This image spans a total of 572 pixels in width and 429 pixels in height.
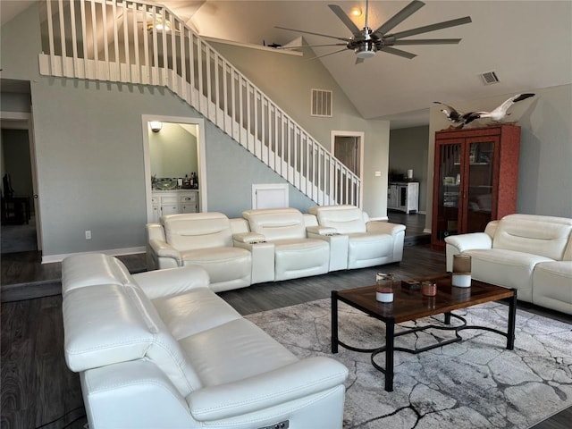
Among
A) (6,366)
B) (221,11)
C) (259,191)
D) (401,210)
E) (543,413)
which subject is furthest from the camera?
(401,210)

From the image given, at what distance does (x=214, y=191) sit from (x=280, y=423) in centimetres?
514

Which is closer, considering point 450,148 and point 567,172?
point 567,172

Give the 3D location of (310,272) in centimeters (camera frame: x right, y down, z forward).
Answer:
(31, 73, 491)

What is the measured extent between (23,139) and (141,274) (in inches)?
397

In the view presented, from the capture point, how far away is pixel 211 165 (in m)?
6.29

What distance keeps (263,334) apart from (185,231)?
8.92 ft

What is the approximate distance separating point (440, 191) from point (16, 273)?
6.20 m

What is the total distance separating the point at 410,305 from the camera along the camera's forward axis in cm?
268

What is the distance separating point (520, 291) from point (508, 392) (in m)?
1.84

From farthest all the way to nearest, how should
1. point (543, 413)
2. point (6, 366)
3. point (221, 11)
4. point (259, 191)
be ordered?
1. point (221, 11)
2. point (259, 191)
3. point (6, 366)
4. point (543, 413)

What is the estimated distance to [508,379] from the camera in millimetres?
2561

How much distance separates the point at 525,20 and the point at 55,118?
6.07m

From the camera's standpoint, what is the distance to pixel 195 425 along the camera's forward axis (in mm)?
1352

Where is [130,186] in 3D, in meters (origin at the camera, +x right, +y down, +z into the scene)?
(-2.30, -0.42, 5.75)

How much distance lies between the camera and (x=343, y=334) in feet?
10.6

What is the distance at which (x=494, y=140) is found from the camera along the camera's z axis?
5551 mm

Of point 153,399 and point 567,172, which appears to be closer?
point 153,399

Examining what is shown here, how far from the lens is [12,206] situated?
9.08m

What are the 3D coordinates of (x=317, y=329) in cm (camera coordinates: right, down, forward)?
(27, 99, 334)

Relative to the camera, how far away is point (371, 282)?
4.78m

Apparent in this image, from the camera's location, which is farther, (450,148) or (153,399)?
(450,148)

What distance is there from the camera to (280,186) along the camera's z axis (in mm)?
6973
